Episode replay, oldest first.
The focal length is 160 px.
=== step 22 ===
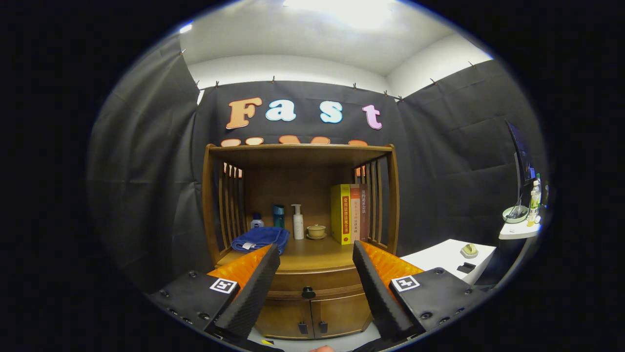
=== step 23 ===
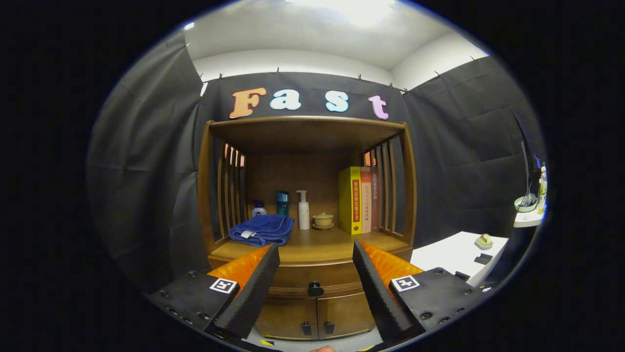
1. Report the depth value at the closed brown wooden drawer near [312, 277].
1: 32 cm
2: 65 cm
1
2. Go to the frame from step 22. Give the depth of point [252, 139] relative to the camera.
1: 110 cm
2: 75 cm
1
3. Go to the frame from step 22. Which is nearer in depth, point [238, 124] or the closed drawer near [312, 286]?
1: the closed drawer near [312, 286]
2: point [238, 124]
1
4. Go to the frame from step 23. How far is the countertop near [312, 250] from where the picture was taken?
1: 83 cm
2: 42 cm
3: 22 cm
2
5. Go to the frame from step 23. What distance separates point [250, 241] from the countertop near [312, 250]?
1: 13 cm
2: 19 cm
2
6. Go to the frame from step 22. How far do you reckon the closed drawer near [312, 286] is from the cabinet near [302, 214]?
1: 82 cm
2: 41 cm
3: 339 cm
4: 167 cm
2
